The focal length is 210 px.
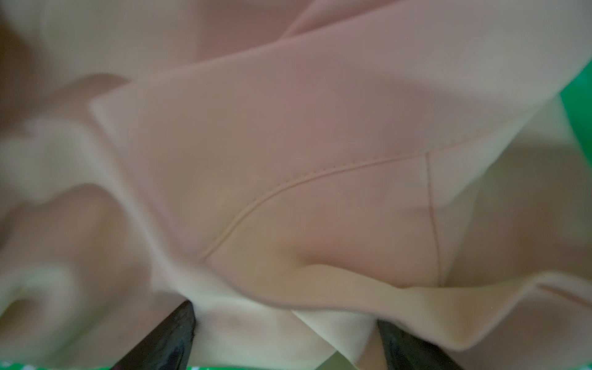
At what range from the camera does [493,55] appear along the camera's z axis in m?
0.063

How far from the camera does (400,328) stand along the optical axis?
0.244 ft

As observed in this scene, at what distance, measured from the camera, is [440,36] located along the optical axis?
0.063m

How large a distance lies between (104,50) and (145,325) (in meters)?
0.098

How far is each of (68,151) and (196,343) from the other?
8.7cm

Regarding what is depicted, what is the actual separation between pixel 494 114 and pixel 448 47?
0.026 meters

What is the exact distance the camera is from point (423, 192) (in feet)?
0.265

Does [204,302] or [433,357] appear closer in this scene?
[433,357]

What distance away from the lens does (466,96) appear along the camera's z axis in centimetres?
6.7

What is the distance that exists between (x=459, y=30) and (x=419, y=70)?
1.4cm

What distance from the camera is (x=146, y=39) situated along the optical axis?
0.213ft

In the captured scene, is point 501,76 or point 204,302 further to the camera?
point 204,302

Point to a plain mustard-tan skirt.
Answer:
[288,128]

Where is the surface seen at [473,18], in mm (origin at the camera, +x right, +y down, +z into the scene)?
(55, -48, 61)

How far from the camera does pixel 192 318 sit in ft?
0.297

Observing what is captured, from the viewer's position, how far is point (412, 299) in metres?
0.076

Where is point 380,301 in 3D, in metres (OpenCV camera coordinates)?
(0.033, 0.037, 0.074)
